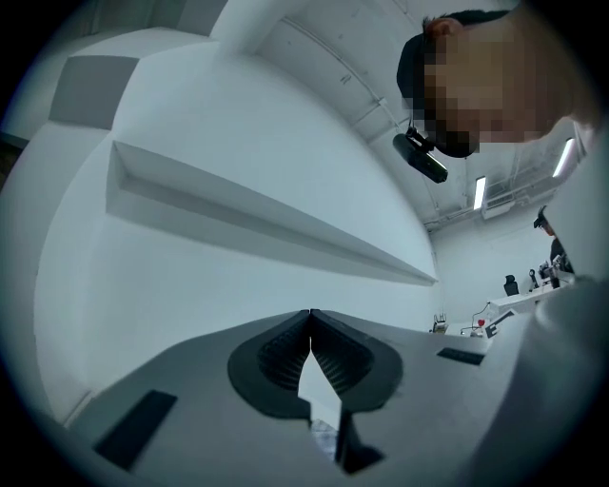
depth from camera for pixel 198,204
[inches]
About 16.1 in.

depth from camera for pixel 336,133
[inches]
About 38.4 in.

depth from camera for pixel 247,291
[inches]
About 17.5 in.

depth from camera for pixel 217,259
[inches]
About 16.2 in.

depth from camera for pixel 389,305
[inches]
About 41.9 in.

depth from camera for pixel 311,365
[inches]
About 19.6 in.

